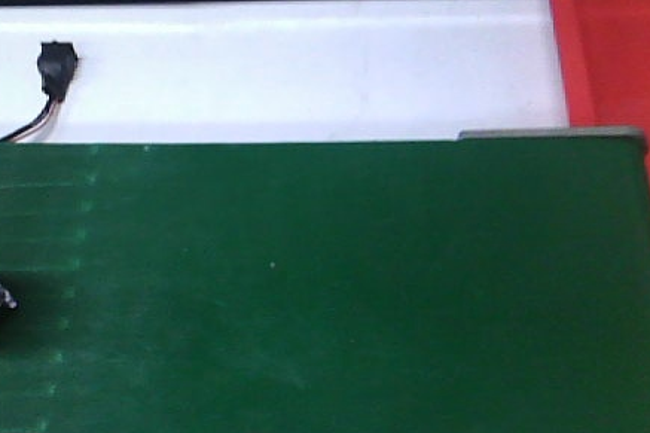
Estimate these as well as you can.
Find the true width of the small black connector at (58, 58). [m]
Roughly 0.022 m
